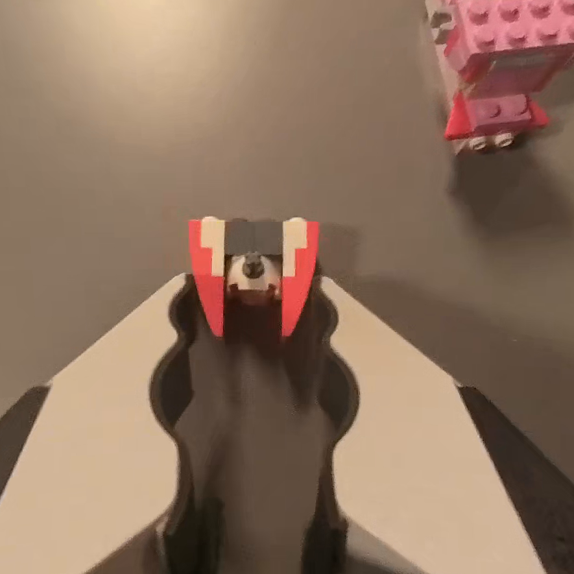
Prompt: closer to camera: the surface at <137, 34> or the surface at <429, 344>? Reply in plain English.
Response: Out of the surface at <137, 34> and the surface at <429, 344>, closest to the camera is the surface at <429, 344>.

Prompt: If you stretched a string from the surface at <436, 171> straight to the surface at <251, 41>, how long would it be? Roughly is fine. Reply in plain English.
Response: The vector from the surface at <436, 171> to the surface at <251, 41> has a length of 0.07 metres.

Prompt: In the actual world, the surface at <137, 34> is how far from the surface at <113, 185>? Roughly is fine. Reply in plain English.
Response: A straight line from the surface at <137, 34> to the surface at <113, 185> would be 0.05 metres long.

